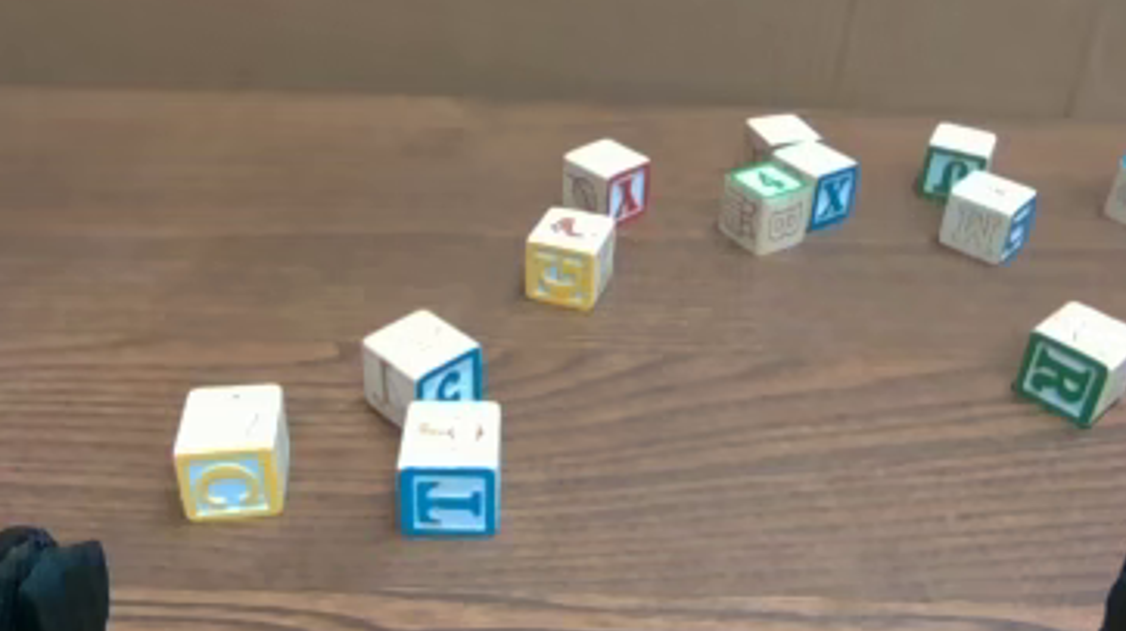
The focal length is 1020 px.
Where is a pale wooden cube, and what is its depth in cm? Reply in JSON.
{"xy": [421, 355], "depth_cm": 34.6}
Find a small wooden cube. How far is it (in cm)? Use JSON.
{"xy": [449, 458], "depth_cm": 30.5}
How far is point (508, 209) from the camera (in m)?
0.500
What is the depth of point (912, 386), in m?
0.390
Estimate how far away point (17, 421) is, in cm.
35.6
